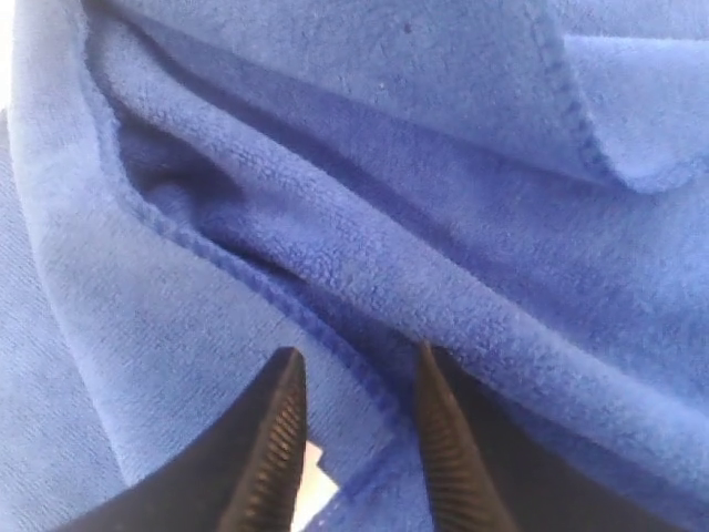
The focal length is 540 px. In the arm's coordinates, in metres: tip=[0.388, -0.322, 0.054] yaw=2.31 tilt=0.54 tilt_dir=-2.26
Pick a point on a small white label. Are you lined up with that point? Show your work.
Small white label: pixel (312, 488)
Going straight down, the gripper lands at: (360, 386)
Offset right in the image ≈ -0.011 m
Offset up in the image ≈ -0.022 m
Image right, in the arm's axes = (cos(yaw), sin(yaw)) = (cos(2.31), sin(2.31)) = (-0.674, 0.739)
Image up, in the arm's axes = (-sin(yaw), cos(yaw)) = (-0.739, -0.674)
Move = offset right × image right + offset up × image up = -0.011 × (-0.674, 0.739) + (-0.022) × (-0.739, -0.674) = (0.024, 0.007) m
New position = tip + move = (0.388, -0.322) + (0.024, 0.007) = (0.412, -0.315) m
Length of the move = √(0.024² + 0.007²) = 0.025 m
Lined up (within 0.02 m)? 0.025 ≥ 0.02, so no
